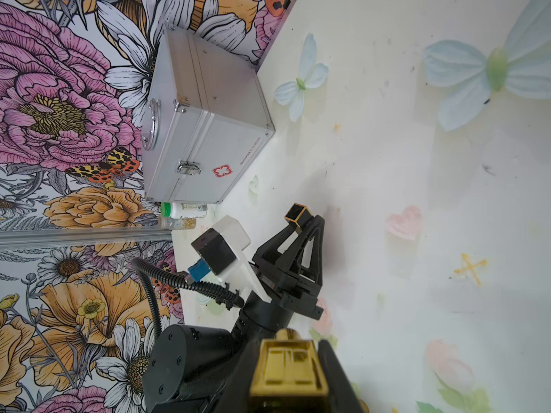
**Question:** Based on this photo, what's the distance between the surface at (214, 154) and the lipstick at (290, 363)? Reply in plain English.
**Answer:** About 15.5 in, straight-line.

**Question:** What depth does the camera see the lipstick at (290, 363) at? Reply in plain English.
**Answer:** 3.0 in, roughly.

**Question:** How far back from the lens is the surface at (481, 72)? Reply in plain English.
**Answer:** The depth is 7.7 in.

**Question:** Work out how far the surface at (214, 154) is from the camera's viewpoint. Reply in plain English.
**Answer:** 16.8 in or so.

